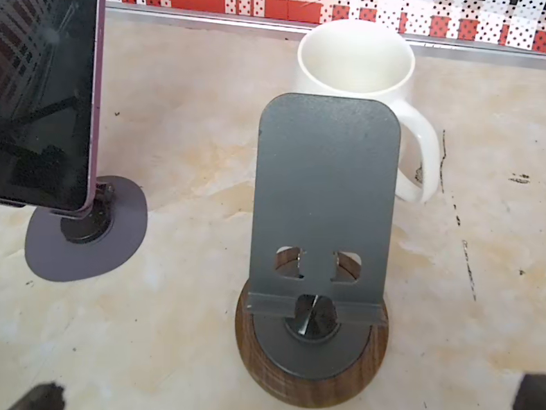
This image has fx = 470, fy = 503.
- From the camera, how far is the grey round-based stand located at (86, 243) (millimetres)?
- Approximately 322 millimetres.
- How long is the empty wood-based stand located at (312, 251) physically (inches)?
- Approximately 6.3 inches.
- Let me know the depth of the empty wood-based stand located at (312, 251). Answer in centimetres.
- Approximately 22.9 centimetres.
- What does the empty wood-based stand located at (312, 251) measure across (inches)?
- Approximately 2.6 inches.
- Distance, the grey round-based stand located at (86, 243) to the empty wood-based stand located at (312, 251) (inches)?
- Approximately 7.1 inches.
